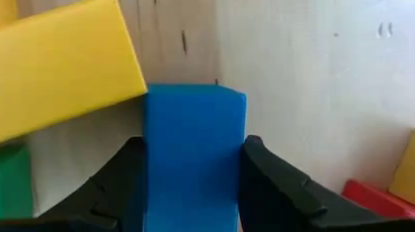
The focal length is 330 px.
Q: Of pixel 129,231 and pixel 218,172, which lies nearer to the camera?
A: Pixel 129,231
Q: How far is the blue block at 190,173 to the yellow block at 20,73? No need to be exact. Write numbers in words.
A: Five centimetres
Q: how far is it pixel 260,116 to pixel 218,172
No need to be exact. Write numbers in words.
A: Four centimetres
